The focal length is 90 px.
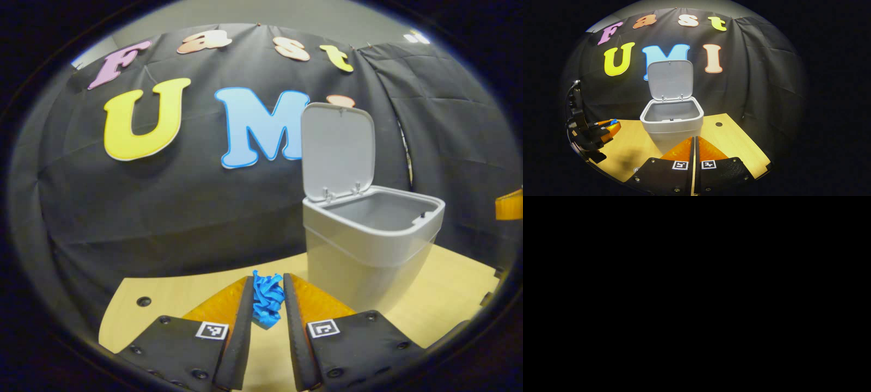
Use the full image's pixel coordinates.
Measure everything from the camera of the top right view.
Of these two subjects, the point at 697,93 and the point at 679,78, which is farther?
the point at 697,93

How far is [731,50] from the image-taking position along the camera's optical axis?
645 millimetres

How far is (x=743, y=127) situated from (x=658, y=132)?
3.138 ft

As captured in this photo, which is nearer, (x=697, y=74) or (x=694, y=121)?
(x=694, y=121)

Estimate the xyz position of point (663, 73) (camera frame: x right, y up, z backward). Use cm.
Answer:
(-13.3, 12.2, -31.9)

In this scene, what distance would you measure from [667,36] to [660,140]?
73.4cm

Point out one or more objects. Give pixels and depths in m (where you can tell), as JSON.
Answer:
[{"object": "table", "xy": [729, 141], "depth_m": 0.433}, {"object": "blue paper", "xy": [614, 121]}, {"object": "bin", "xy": [672, 120]}]

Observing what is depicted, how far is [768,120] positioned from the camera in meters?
0.59

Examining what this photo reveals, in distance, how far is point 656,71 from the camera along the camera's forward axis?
305mm

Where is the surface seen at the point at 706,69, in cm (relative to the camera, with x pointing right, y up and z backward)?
(8.0, 28.1, -65.3)

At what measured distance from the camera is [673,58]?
0.54m

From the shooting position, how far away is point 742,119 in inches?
34.32

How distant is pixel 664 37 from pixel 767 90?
39.61 inches

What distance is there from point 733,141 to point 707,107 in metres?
0.42

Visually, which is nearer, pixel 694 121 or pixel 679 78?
pixel 694 121

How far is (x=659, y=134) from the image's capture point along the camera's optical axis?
0.22 metres

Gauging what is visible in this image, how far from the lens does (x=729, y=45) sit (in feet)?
2.05

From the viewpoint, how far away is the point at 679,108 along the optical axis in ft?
1.34
